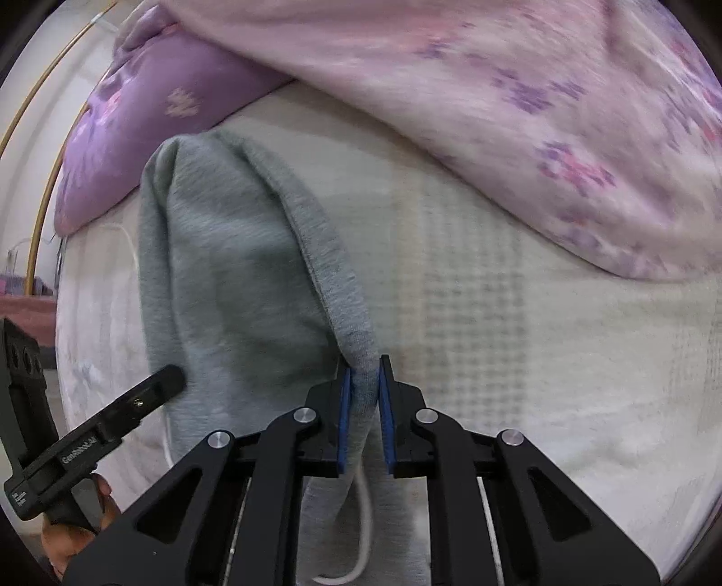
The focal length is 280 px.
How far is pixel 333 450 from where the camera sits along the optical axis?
0.069 metres

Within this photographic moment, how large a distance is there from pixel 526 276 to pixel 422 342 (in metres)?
0.069

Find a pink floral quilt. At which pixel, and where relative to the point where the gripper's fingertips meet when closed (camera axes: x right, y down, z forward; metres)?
(518, 112), offset (0.082, -0.134, -0.021)

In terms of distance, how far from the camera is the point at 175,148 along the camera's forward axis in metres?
0.145

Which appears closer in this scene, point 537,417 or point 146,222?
point 537,417

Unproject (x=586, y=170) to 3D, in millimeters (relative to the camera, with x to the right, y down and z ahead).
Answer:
(116, -65, 99)

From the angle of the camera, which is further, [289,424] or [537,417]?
[537,417]

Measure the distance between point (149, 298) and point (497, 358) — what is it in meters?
0.226

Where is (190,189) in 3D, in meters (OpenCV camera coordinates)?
(-0.110, -0.066, 0.142)

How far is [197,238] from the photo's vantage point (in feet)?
0.471

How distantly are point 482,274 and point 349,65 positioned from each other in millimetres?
158

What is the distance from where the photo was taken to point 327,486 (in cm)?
13.0

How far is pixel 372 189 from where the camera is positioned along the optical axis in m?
0.166

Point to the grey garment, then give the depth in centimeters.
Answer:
(235,288), 14.4 centimeters

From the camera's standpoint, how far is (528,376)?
0.127 m

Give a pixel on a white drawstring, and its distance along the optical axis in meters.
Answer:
[364,531], 0.137 meters

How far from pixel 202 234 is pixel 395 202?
0.388 ft

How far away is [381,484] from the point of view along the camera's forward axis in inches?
5.46

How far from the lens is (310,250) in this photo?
0.129 m
